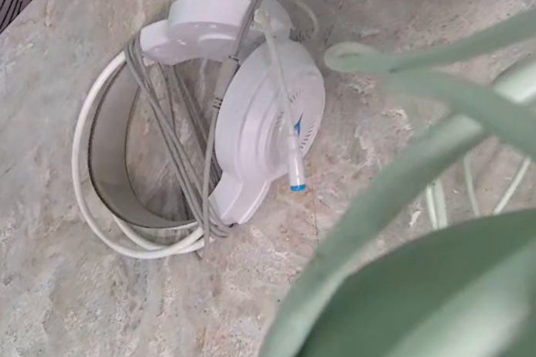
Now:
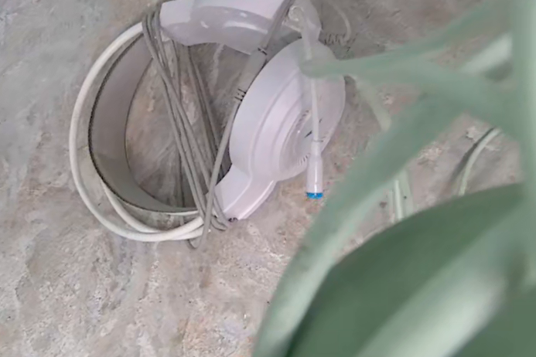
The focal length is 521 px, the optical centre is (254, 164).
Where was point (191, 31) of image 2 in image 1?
[171, 50]
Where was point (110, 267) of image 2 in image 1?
[126, 289]
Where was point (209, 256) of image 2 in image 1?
[217, 264]
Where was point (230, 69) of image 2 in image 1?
[213, 81]
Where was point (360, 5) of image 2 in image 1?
out of view
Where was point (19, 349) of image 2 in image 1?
out of view
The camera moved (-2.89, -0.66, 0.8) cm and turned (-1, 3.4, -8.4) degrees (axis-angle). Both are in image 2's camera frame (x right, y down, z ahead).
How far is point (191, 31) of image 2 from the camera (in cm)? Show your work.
In image 1: (171, 50)
Lens distortion: small, but non-square pixels can throw off triangulation
Depth ≈ 41.1 cm
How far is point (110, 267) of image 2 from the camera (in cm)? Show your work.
In image 1: (126, 289)
Lens distortion: small, but non-square pixels can throw off triangulation
Depth ≈ 43.3 cm
